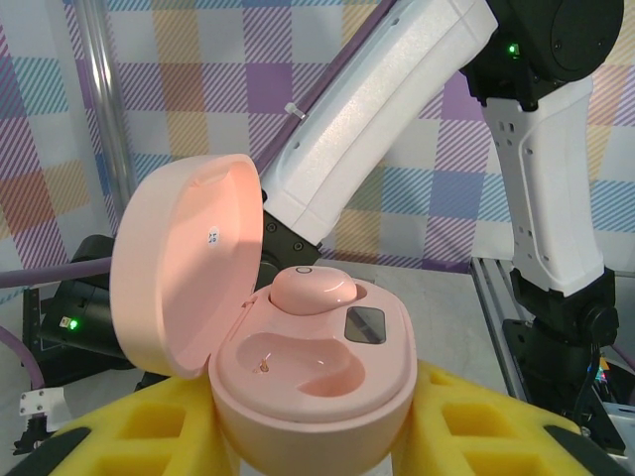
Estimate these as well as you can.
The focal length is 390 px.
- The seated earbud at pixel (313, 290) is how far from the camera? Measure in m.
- I'd estimate 0.088 m.
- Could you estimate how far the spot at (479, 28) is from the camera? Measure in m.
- The depth is 0.231 m.
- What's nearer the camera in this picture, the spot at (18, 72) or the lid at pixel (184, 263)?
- It looks like the lid at pixel (184, 263) is nearer.
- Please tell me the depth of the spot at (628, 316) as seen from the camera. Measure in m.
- The spot at (628, 316) sits about 0.568 m away.
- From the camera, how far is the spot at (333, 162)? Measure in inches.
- I'd estimate 9.5 in.
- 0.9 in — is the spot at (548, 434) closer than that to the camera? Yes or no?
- No.
